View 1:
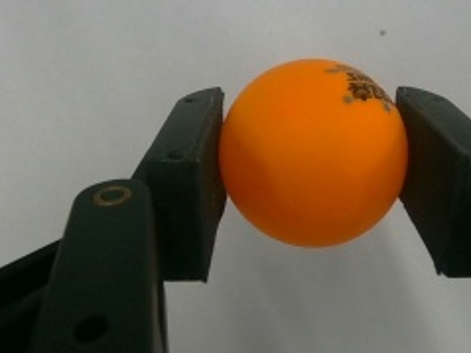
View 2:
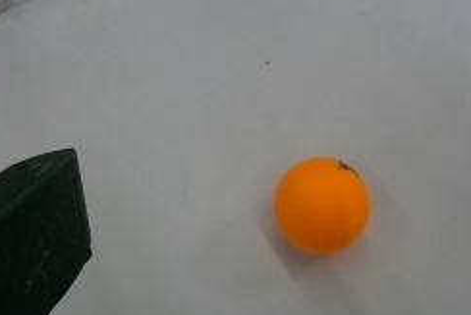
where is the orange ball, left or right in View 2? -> right
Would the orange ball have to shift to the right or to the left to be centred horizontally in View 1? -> left
